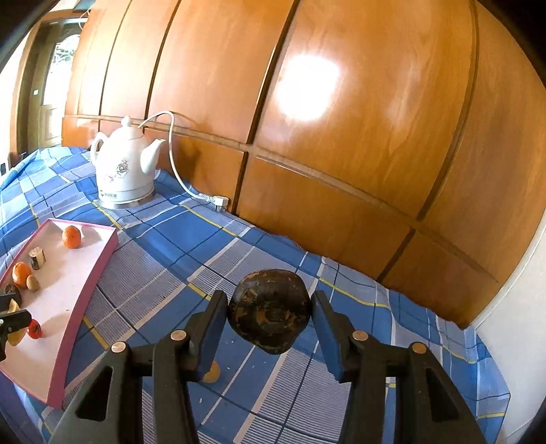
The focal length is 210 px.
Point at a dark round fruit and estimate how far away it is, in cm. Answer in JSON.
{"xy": [270, 304], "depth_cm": 11.0}
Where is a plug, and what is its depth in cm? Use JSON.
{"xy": [220, 202], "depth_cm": 47.1}
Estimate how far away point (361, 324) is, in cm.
31.5
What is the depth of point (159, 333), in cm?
21.5
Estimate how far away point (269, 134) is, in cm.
39.0
